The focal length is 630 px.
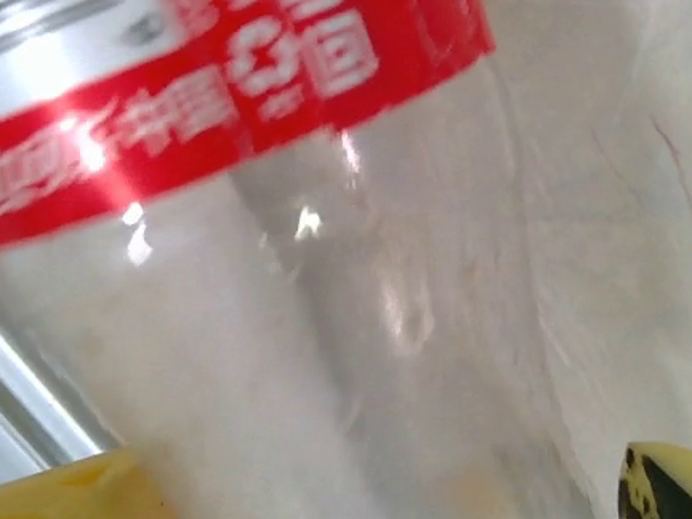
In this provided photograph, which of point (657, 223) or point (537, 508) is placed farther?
point (537, 508)

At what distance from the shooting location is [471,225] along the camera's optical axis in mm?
105

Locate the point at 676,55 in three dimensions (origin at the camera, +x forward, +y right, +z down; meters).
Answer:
(0.087, 0.048, -0.030)

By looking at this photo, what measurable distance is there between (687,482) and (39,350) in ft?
0.416

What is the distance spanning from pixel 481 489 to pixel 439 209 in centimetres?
5.9

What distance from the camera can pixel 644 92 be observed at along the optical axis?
0.090m

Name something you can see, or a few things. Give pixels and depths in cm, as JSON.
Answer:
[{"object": "red-labelled bottle", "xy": [202, 93], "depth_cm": 5.7}]

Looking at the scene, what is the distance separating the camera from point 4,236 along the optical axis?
0.205ft

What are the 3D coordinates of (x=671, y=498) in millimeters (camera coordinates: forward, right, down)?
(76, 40, 30)

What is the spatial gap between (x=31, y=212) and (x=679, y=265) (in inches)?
3.69

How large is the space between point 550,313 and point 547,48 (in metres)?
0.045

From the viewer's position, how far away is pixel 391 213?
0.322 feet

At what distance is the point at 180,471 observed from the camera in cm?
8.7

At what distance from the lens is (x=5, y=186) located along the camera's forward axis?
2.33 inches

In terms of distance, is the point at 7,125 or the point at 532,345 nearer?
the point at 7,125

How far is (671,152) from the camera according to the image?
0.305 ft

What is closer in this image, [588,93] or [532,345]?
[588,93]

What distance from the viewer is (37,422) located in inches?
5.91
